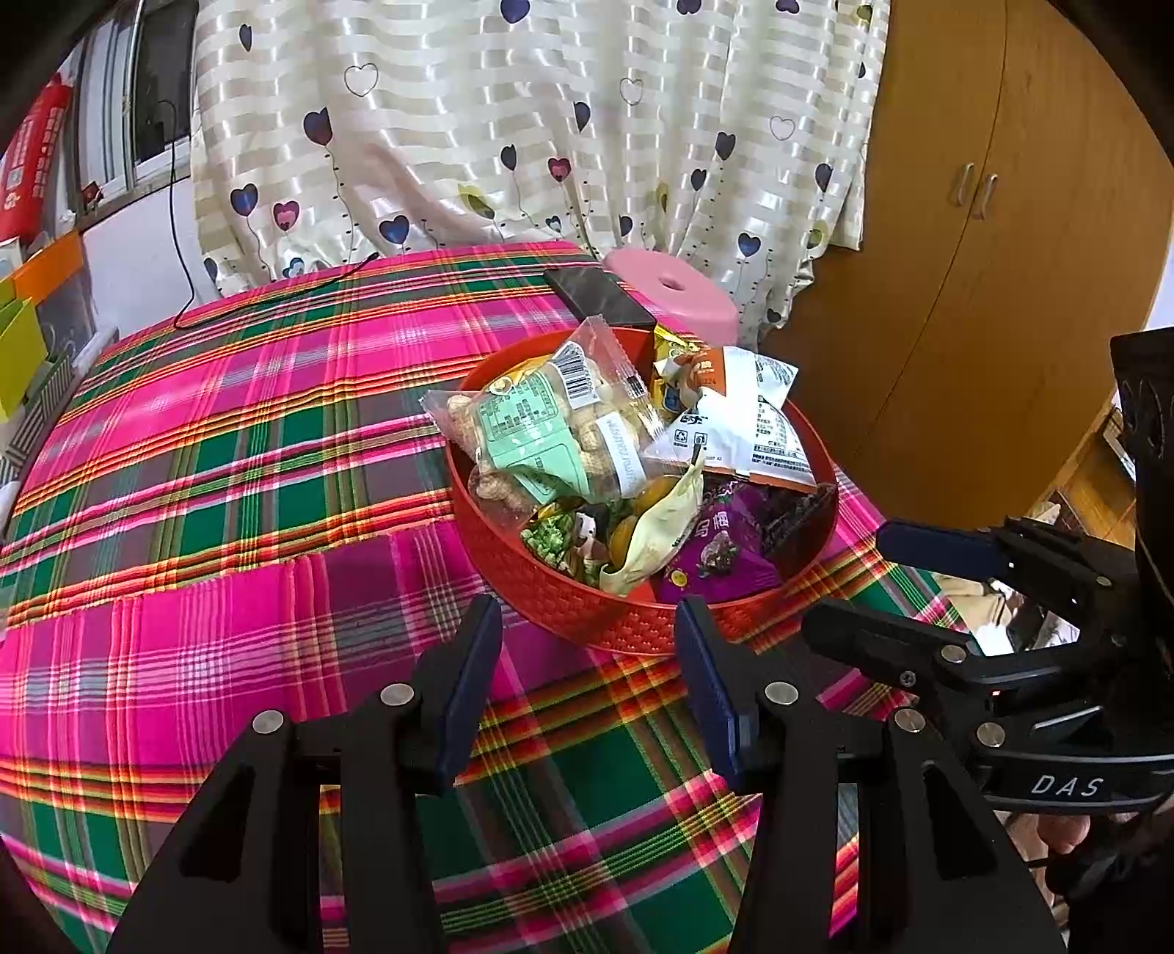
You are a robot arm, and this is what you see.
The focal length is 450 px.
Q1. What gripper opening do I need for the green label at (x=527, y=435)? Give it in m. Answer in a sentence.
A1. The green label at (x=527, y=435) has a width of 0.033 m.

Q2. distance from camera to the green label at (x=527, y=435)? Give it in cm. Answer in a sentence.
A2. Along the camera's viewing axis, the green label at (x=527, y=435) is 17.1 cm out.

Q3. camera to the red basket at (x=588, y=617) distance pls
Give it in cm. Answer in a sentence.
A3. The red basket at (x=588, y=617) lies at roughly 17.6 cm from the camera.

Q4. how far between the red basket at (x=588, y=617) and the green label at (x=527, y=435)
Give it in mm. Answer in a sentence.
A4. The direct distance between the red basket at (x=588, y=617) and the green label at (x=527, y=435) works out to 76 mm.

